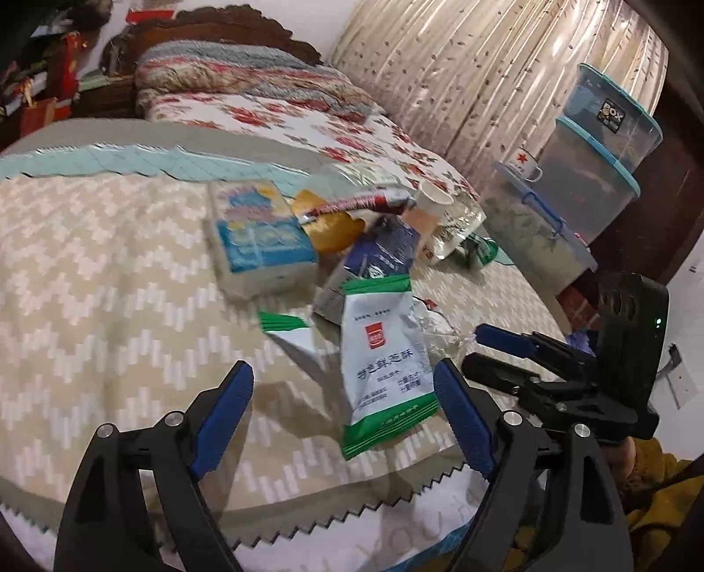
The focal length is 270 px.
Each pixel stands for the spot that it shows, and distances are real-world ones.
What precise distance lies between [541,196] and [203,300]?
0.941 meters

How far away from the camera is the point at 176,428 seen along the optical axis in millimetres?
64

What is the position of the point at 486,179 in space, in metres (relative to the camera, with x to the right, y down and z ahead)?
(0.800, -0.657, 1.273)

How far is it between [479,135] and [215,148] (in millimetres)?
1487

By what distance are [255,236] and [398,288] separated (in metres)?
0.095

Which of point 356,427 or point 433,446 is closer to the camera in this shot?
point 356,427

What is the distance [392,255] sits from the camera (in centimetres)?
18.8

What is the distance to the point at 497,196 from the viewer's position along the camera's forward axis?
0.719m

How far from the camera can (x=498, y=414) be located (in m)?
0.072

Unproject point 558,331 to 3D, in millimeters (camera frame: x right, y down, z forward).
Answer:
(447, 74, 434)

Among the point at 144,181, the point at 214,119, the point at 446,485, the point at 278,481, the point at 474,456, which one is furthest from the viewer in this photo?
the point at 214,119

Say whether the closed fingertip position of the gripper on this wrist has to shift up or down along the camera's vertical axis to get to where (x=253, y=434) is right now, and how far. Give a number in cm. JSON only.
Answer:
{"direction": "down", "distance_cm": 3.6}

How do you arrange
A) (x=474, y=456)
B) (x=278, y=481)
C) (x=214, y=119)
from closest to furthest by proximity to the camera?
(x=474, y=456) < (x=278, y=481) < (x=214, y=119)

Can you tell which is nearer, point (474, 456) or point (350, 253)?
point (474, 456)

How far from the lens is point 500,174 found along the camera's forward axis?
679 mm

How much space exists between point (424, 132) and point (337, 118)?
586 millimetres

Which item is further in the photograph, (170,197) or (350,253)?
(170,197)

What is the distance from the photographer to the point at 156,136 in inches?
10.59

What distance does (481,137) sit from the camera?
1.200m

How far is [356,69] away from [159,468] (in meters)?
2.426

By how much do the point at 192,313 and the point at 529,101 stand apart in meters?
1.690

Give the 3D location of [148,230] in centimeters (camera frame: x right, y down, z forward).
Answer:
(-15.0, -5.0, 16.2)

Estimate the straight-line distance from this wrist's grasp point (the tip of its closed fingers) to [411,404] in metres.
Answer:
0.048

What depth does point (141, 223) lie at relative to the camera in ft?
0.531

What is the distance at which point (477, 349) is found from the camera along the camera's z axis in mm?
256

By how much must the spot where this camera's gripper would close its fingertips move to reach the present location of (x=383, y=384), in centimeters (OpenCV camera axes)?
(2.1, 1.2, 0.7)

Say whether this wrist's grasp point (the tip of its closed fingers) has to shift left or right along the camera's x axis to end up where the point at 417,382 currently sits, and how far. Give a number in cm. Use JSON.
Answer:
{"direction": "right", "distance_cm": 4.3}
